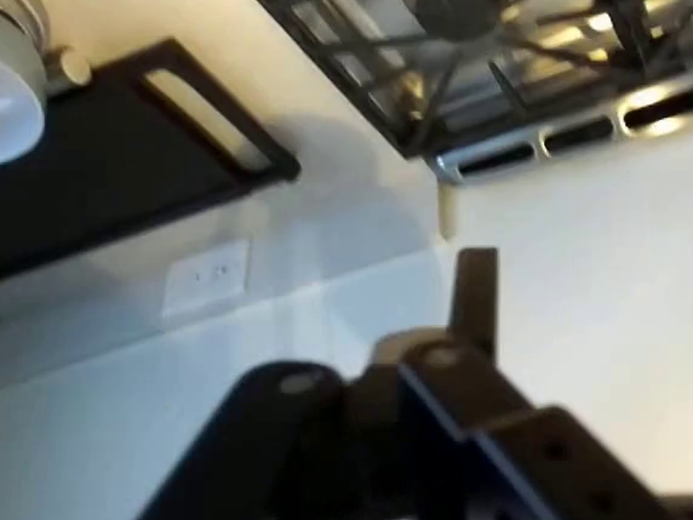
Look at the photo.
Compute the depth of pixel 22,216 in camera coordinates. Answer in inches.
Its depth is about 43.3 in.

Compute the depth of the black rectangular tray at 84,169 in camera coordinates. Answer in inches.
Its depth is about 40.0 in.

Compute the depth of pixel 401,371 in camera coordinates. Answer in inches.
Its depth is about 4.9 in.

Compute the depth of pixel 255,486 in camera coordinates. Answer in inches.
Its depth is about 4.0 in.

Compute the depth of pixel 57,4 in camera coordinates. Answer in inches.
Its depth is about 32.1 in.

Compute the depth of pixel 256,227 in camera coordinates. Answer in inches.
Its depth is about 43.7 in.

